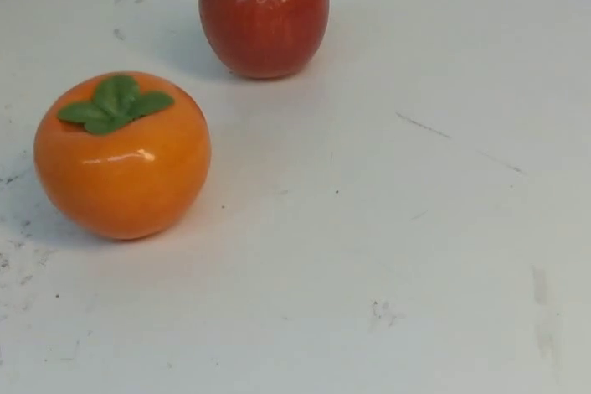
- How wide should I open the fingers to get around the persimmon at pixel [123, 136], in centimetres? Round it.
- Around 8 cm, I'd say.
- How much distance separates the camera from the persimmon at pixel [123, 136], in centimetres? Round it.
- It's 34 cm away.
